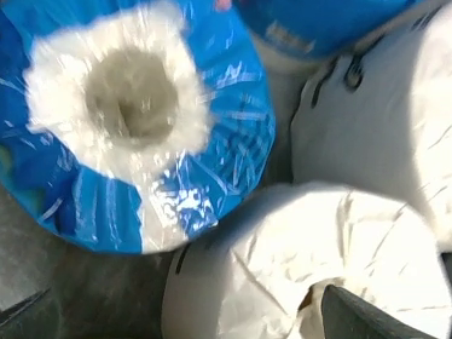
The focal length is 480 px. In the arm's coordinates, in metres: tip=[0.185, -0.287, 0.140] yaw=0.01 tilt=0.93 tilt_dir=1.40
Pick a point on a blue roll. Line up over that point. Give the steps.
Blue roll: pixel (131, 182)
Going straight down, the gripper lands at: (141, 277)
Error right in the image: about -0.017 m
Error up in the image: about 0.038 m
Image right, in the arm's axes = (cos(yaw), sin(yaw)) = (cos(0.01), sin(0.01)) = (1.000, 0.010)
Image up, in the arm's axes = (-sin(yaw), cos(yaw)) = (-0.010, 1.000)
Move = error right * image right + error up * image up = -0.017 * (1.000, 0.010) + 0.038 * (-0.010, 1.000) = (-0.017, 0.038) m
New position = tip + move = (0.185, -0.287) + (-0.017, 0.038) = (0.168, -0.249) m
Length of the move = sqrt((-0.017)^2 + 0.038^2) = 0.042 m
Already lined up (within 0.02 m)? 0.042 >= 0.02, so no
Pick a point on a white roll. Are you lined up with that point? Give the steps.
White roll: pixel (245, 286)
Going straight down, the gripper lands at: (141, 277)
Error right in the image: about 0.025 m
Error up in the image: about 0.002 m
Image right, in the arm's axes = (cos(yaw), sin(yaw)) = (cos(0.01), sin(0.01)) = (1.000, 0.010)
Image up, in the arm's axes = (-sin(yaw), cos(yaw)) = (-0.010, 1.000)
Move = error right * image right + error up * image up = 0.025 * (1.000, 0.010) + 0.002 * (-0.010, 1.000) = (0.025, 0.002) m
New position = tip + move = (0.185, -0.287) + (0.025, 0.002) = (0.210, -0.285) m
Length of the move = sqrt(0.025^2 + 0.002^2) = 0.025 m
Lined up (within 0.02 m)? 0.025 >= 0.02, so no
